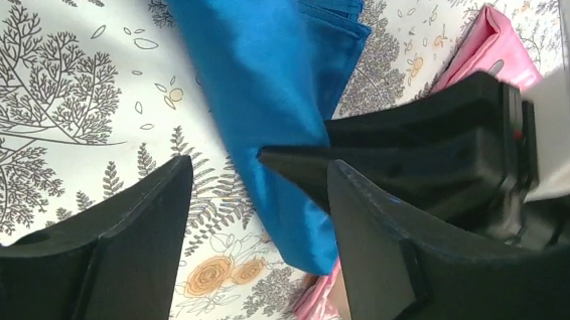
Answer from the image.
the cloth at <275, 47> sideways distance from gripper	Right: 0.7 centimetres
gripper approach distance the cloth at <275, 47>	5.4 centimetres
